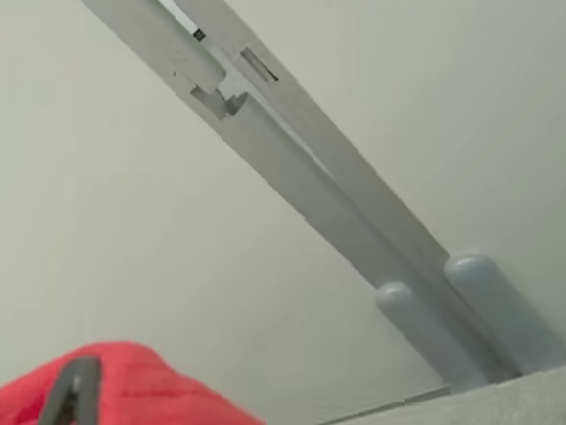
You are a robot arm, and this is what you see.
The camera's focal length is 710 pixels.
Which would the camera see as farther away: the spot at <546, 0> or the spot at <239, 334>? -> The farther one is the spot at <239, 334>.
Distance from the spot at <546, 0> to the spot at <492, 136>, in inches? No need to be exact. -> Close to 4in.
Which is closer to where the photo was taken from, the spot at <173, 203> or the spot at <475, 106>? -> The spot at <475, 106> sits closer.
